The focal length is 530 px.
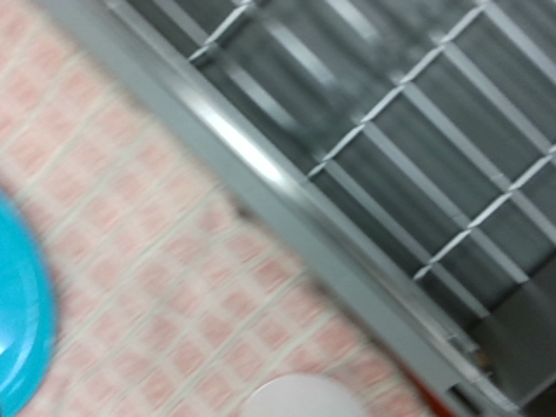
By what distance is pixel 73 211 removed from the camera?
268 millimetres

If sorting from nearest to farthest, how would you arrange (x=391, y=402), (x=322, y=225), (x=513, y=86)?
(x=322, y=225), (x=391, y=402), (x=513, y=86)

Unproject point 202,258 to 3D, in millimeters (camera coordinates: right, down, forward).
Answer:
(-43, 26, 269)

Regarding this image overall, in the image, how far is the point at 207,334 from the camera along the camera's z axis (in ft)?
0.902

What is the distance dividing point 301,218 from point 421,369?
8.7 centimetres

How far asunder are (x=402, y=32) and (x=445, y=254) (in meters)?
0.132

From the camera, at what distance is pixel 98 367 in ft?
0.921

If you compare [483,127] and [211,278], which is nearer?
[211,278]

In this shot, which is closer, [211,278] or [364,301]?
[364,301]

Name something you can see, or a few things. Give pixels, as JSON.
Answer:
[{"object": "rack wires", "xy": [409, 122]}]

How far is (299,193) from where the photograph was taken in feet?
0.774

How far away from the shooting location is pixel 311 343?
0.859 ft

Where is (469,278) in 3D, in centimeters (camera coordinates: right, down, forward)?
(10.8, 4.2, 31.6)

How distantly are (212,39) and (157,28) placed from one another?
0.032 meters

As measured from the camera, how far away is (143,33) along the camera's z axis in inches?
10.11

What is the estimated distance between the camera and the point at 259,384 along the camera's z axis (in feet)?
0.893

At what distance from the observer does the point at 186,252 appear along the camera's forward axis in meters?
0.266

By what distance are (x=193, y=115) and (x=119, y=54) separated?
1.65 inches
